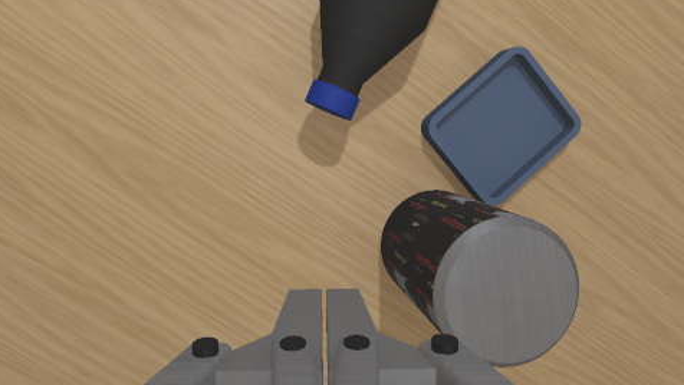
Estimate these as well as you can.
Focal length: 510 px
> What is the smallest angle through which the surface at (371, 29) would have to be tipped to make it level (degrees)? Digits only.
26
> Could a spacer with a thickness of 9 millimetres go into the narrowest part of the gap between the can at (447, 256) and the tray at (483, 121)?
no
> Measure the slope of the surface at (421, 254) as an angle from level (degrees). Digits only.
90
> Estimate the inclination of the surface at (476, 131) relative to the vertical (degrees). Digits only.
90
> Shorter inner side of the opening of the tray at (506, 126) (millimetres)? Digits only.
65
